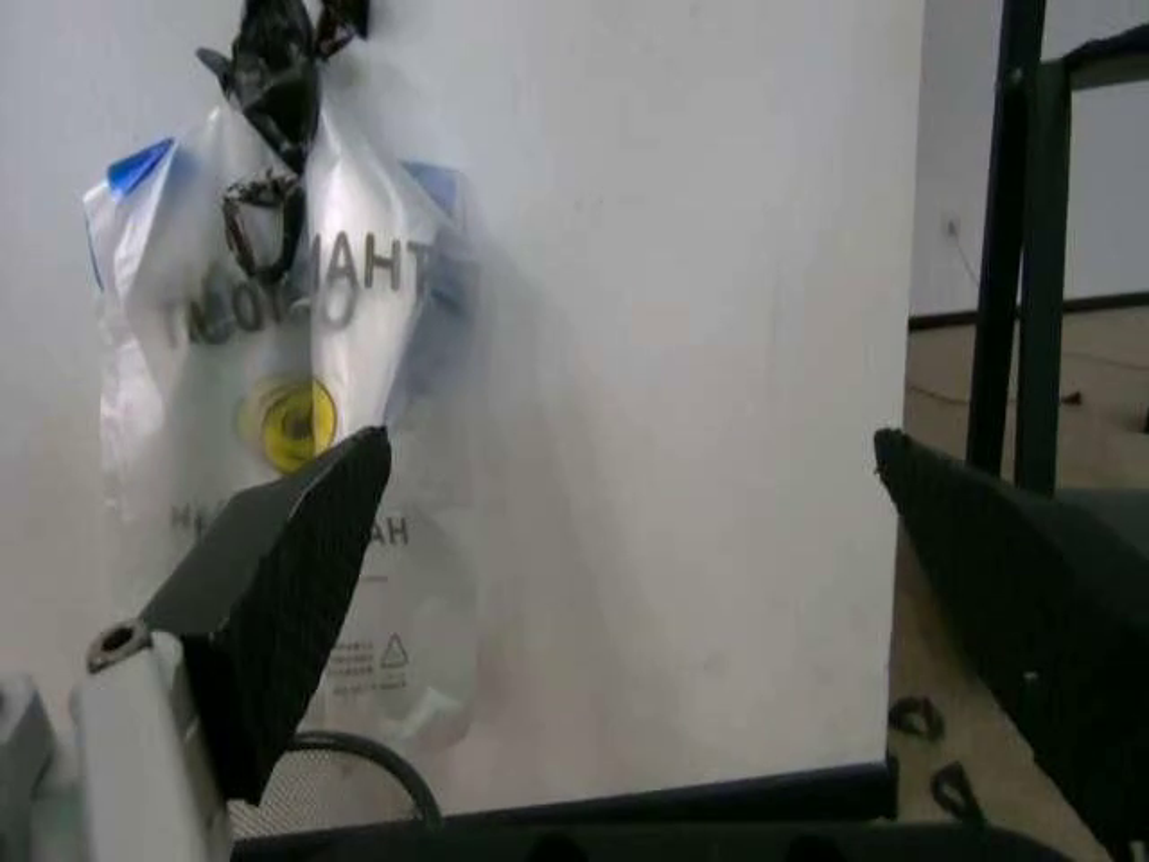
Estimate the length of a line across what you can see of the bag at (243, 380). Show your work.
True span ≈ 28.6 cm
Edges: (102, 390), (464, 366)
Apparent span = √((464 - 102)² + (390 - 366)²) = 363 px
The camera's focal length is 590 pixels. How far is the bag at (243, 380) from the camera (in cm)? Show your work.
Depth = focal length · true span / apparent span = 590 · 28.6 / 363 = 46.5 cm
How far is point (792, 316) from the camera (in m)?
0.502
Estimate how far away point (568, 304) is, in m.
0.493
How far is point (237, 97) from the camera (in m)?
0.425
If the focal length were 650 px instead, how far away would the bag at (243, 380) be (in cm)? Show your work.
Depth = focal length · true span / apparent span = 650 · 28.6 / 363 = 51.2 cm
